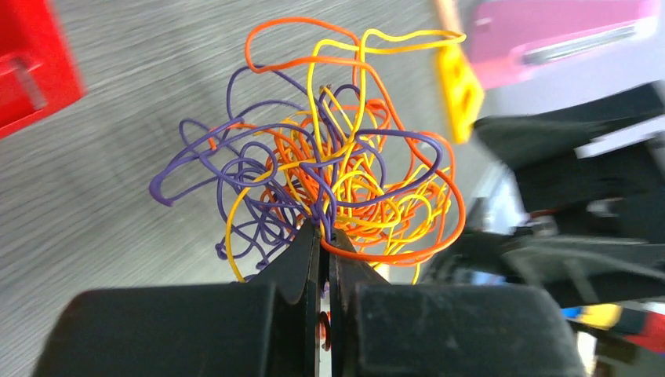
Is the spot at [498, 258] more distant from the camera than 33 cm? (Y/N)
Y
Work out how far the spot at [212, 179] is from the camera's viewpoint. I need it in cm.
20.7 cm
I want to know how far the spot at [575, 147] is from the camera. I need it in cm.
23.1 cm
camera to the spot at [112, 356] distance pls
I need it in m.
0.030 m
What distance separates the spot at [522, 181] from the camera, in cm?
25.3 cm
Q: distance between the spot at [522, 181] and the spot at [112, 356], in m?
0.276 m
